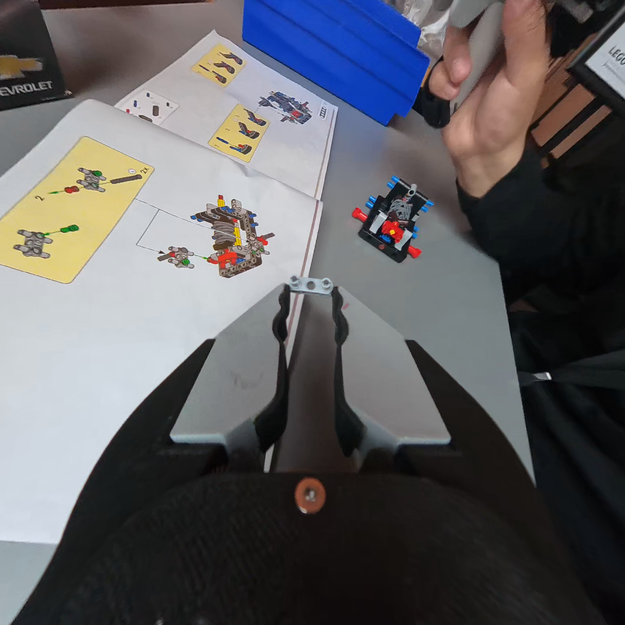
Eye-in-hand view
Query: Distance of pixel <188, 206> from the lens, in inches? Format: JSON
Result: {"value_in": 7.8}
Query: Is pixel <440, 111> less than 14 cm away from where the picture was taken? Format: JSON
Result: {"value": false}
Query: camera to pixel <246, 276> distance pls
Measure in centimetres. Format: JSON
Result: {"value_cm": 18.8}
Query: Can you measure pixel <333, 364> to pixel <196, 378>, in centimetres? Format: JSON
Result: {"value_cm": 12.2}
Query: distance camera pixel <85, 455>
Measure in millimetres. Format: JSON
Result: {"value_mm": 116}
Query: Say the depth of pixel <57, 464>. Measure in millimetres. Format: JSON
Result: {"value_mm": 111}
